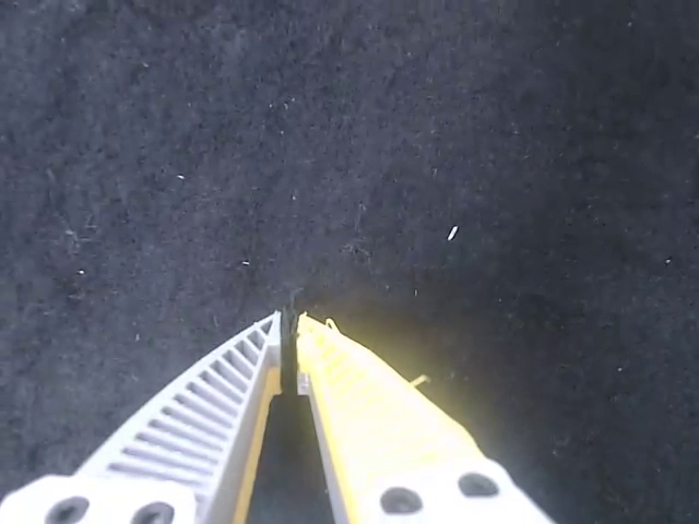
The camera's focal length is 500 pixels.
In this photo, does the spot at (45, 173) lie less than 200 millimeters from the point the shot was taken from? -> Yes.
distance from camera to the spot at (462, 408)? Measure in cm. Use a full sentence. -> Seen from the camera, the spot at (462, 408) lies at a depth of 13.8 centimeters.
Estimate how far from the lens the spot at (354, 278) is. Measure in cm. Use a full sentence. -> Relative to the camera, the spot at (354, 278) sits at a depth of 13.9 centimeters.
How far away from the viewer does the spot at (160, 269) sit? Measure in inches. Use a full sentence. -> The camera sees the spot at (160, 269) at a depth of 5.3 inches.
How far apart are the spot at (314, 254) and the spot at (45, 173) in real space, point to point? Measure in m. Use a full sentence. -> A straight line from the spot at (314, 254) to the spot at (45, 173) would be 0.076 meters long.
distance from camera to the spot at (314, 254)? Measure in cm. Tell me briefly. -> The spot at (314, 254) is at a depth of 13.8 centimeters.
